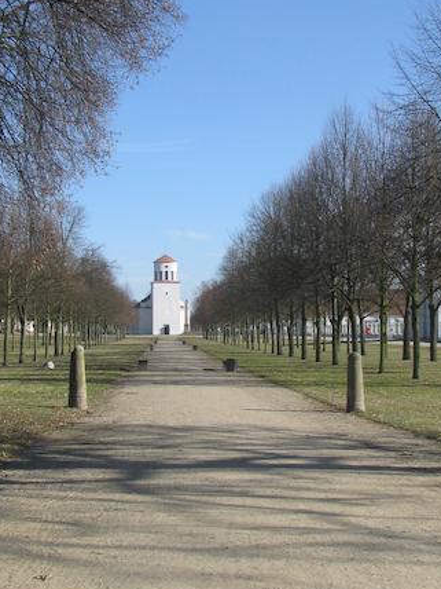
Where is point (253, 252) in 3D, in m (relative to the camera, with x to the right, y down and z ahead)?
(1.95, -2.48, 54.07)

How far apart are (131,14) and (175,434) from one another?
6.49 meters

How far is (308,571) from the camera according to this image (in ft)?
19.4

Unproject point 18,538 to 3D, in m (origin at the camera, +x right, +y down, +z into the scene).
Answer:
(-1.52, 1.83, 6.91)

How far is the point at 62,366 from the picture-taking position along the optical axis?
41.7 meters

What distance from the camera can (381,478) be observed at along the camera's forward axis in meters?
9.68

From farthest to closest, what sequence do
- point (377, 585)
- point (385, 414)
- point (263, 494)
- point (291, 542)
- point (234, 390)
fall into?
point (234, 390) > point (385, 414) > point (263, 494) > point (291, 542) > point (377, 585)

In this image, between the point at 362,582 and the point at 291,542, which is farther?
the point at 291,542

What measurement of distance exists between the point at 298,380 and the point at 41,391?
371 inches

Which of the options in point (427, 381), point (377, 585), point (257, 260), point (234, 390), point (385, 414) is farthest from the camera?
point (257, 260)

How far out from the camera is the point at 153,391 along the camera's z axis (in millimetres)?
23930

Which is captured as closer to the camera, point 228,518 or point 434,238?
point 228,518

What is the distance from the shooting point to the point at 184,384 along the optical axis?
27.1 metres

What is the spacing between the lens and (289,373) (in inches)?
1351

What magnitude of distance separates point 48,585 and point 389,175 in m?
23.8

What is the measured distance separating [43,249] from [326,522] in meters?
24.8

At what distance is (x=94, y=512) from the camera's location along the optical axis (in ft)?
26.0

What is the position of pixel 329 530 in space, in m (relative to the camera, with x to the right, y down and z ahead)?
(0.84, 1.82, 7.12)

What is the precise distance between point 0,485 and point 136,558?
3.57m

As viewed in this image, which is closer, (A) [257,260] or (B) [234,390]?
(B) [234,390]

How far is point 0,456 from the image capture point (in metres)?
11.4

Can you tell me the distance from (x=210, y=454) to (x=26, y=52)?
5.26 metres

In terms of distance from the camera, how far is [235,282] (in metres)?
62.7
